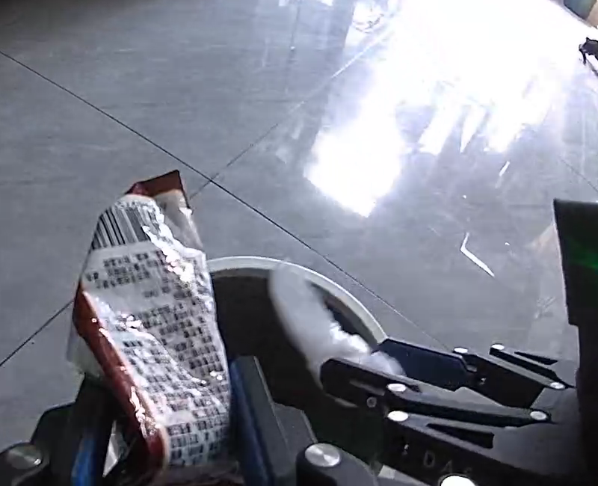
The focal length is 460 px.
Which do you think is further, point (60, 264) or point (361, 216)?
point (361, 216)

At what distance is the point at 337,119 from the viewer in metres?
0.985

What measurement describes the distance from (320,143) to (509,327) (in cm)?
51.4

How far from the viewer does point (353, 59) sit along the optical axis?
1.166 metres

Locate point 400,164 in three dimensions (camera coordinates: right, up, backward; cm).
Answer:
(22.0, 16.2, -95.1)

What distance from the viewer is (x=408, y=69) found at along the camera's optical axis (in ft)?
3.984

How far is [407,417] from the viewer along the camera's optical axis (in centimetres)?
15.4

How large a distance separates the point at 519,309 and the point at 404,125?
1.583ft

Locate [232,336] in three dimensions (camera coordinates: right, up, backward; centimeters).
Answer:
(-6.3, -9.2, -44.3)

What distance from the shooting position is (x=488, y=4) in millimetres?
1877

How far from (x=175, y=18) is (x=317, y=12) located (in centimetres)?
44.8

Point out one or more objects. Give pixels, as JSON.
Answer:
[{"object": "white round trash bin", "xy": [343, 303]}]

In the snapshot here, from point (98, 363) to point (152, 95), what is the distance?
902 mm

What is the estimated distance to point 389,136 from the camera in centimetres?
99.8

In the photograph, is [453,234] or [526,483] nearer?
[526,483]

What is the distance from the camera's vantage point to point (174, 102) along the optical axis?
890 millimetres

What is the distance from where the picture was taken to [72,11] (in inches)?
40.77
